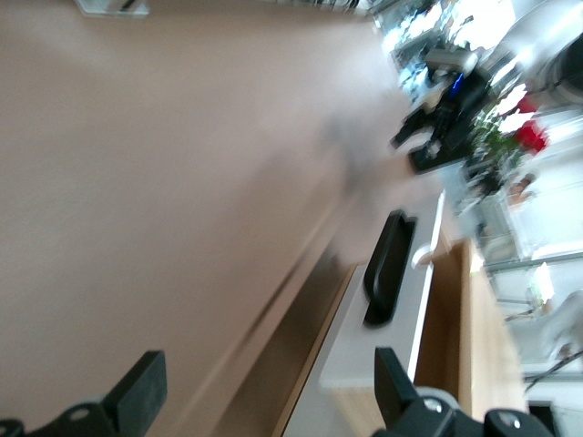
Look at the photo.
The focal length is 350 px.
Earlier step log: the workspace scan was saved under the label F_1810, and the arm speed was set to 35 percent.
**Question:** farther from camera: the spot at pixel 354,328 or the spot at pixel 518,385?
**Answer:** The spot at pixel 518,385.

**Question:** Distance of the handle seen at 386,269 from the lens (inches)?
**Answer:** Roughly 14.0 inches.

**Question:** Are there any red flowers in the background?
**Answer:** Yes, there are red flowers in the background.

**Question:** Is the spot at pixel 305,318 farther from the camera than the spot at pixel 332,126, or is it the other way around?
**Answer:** The spot at pixel 332,126.

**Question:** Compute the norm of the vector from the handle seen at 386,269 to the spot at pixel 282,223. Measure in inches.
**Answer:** Roughly 7.3 inches.

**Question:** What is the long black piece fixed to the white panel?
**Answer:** It is a handle.

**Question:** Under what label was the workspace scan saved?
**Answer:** The workspace scan was saved under the label F_1810.

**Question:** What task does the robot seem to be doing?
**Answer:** It seems to be opening or closing a drawer.

